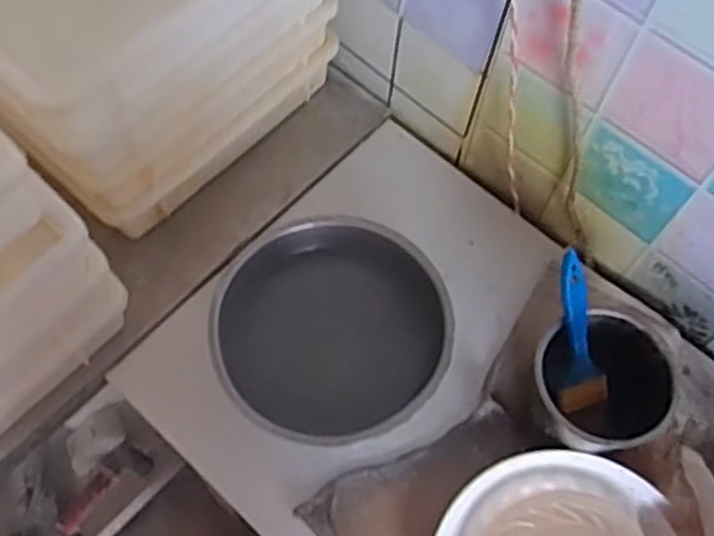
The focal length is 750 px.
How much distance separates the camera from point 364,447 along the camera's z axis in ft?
2.20

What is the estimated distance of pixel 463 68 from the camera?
2.329 ft

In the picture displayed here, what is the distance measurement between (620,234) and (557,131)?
120 mm

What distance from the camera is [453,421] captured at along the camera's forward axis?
2.256 feet

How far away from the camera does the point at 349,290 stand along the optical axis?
0.68m

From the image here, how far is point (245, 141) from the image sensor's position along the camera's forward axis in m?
0.77

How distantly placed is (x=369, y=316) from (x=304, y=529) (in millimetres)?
193

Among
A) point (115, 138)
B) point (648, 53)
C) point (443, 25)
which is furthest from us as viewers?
point (443, 25)

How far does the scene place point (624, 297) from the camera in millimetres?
738

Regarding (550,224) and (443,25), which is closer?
(443,25)

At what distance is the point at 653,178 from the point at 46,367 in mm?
535

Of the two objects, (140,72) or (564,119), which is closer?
(140,72)

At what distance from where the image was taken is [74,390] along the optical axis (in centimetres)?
69.5

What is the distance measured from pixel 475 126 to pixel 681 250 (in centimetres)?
22.9

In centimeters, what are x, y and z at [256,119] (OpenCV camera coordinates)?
(-10.1, -15.0, 75.6)

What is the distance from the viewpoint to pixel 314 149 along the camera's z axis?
2.665 feet

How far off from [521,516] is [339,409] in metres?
0.18

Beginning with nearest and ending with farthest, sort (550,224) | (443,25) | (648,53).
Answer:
1. (648,53)
2. (443,25)
3. (550,224)

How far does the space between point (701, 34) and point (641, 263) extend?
0.26 meters

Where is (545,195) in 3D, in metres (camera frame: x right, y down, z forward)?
(0.190, -0.073, 0.753)

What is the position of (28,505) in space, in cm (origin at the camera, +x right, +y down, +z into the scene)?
(-55.3, 40.0, 126.4)

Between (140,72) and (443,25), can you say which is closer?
(140,72)

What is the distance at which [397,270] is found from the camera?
26.63 inches
